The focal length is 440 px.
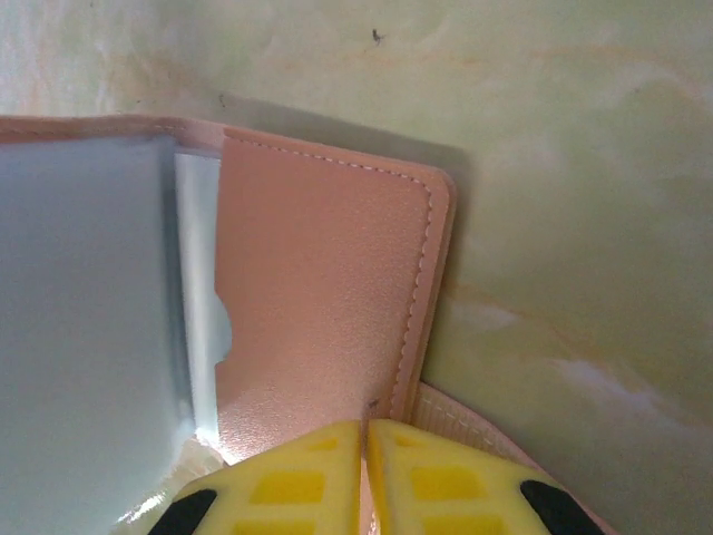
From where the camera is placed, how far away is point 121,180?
0.336ft

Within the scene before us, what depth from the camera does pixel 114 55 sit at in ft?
0.500

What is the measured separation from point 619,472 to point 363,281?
0.052 m

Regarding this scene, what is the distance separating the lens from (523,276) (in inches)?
2.76

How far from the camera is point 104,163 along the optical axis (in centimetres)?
9.9

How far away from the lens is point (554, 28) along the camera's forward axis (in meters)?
0.061

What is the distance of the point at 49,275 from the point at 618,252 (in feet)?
0.366

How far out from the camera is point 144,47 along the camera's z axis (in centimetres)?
13.8

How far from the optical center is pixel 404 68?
7.8 centimetres

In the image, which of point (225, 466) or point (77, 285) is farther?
point (225, 466)

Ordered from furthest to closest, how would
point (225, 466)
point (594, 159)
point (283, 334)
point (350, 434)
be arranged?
point (225, 466)
point (283, 334)
point (350, 434)
point (594, 159)

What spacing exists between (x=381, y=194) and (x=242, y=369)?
0.208ft

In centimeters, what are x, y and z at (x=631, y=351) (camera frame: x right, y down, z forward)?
(3.9, 1.2, 6.2)

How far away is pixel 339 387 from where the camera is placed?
0.095 meters

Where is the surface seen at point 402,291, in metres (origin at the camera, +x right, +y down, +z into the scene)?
(0.008, 0.004, 0.081)

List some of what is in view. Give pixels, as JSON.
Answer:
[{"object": "greyish clear pocket", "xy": [90, 313]}]

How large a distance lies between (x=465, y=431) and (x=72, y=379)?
0.303ft

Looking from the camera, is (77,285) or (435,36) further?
(77,285)
